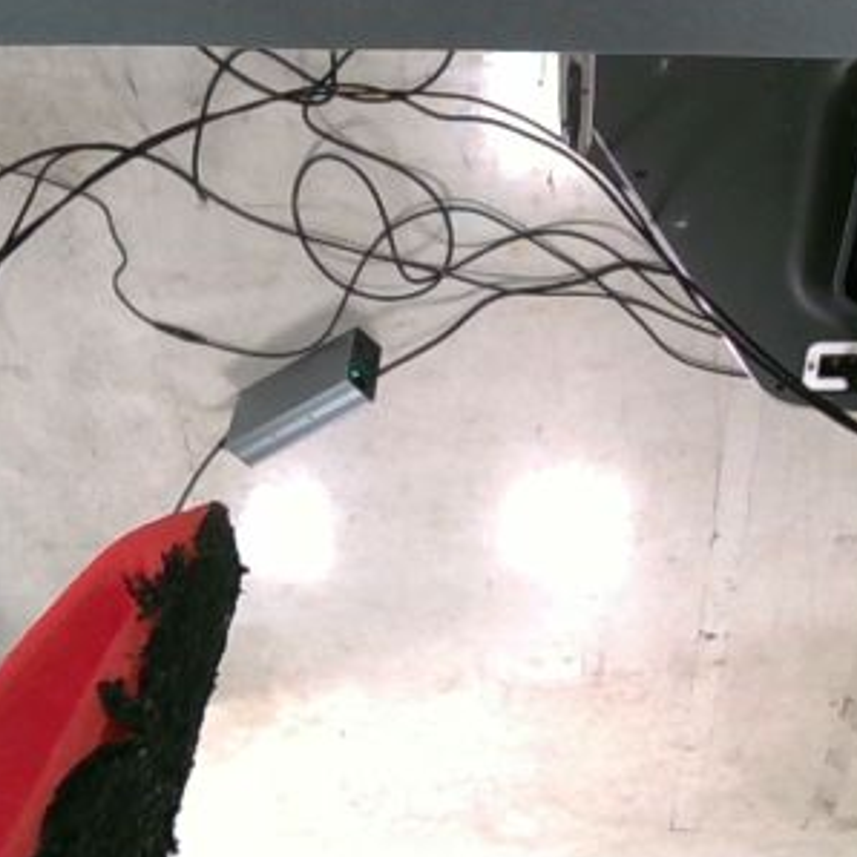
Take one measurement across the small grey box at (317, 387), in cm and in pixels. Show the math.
Actual size ≈ 23.7 cm
Edge pixels: (222, 441), (380, 352)
Size in pixels = √((380 − 222)² + (441 − 352)²) = 181 px
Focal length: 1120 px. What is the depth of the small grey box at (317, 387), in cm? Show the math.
Depth = focal length × actual size / size in pixels = 1120 × 23.7 / 181 = 146.7 cm
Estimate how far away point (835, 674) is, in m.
1.962
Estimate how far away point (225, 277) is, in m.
1.396
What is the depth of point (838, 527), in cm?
170.4
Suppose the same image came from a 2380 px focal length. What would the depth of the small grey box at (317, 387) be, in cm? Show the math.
Depth = focal length × actual size / size in pixels = 2380 × 23.7 / 181 = 311.6 cm
